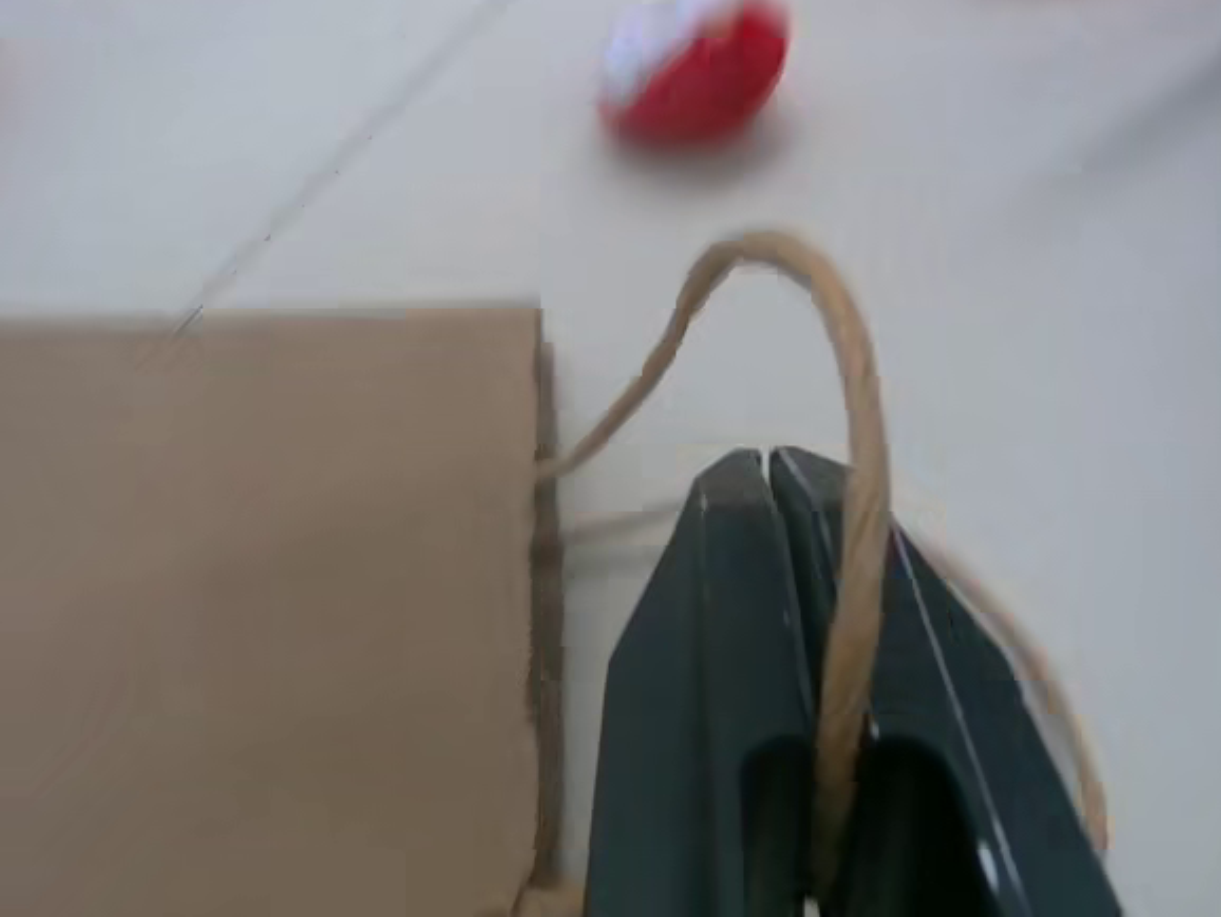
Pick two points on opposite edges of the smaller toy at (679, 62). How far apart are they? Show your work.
Real span ≈ 5.3 cm
Edges: (605, 62), (782, 62)
Span in pixels = 782 - 605 = 177 px
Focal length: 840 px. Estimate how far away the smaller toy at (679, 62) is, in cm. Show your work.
Distance = focal length · real span / span in pixels = 840 · 5.3 / 177 = 25.2 cm
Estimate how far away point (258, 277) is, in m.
0.269
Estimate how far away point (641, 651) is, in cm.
6.6
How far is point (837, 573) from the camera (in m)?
0.066
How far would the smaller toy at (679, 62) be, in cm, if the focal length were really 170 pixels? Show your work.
Distance = focal length · real span / span in pixels = 170 · 5.3 / 177 = 5.1 cm
